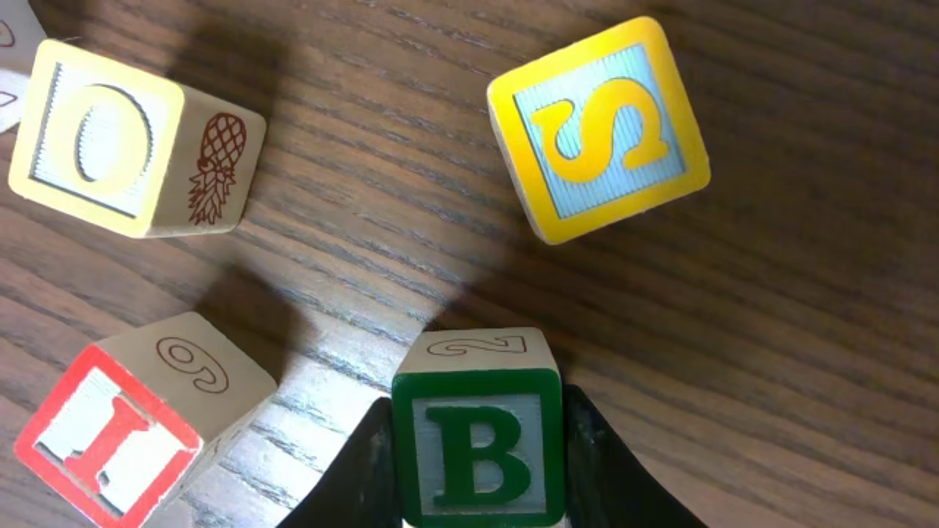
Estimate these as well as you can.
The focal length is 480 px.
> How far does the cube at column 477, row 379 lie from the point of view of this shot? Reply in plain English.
83 millimetres or so.
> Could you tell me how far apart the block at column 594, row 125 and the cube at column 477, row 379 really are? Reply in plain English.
Approximately 47 millimetres.
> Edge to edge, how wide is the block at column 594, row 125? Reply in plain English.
It's about 31 millimetres across.
